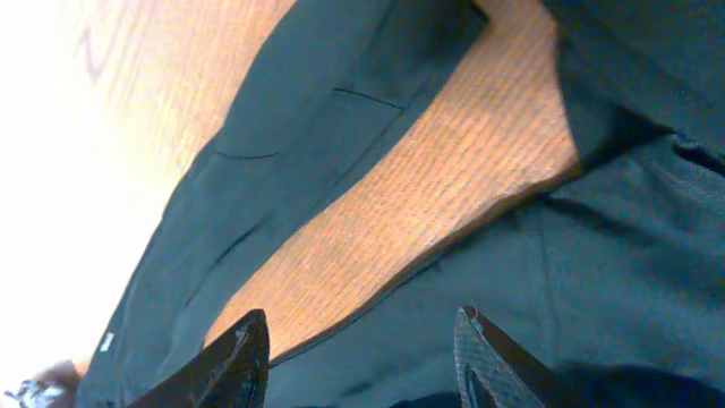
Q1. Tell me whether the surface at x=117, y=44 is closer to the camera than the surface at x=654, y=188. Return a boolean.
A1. False

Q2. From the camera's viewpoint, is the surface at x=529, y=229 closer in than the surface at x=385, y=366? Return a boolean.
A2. True

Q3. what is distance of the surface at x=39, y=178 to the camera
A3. 50.8 cm.

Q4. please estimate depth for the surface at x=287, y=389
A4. 30.6 cm.

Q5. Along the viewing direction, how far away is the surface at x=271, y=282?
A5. 29.3 cm.

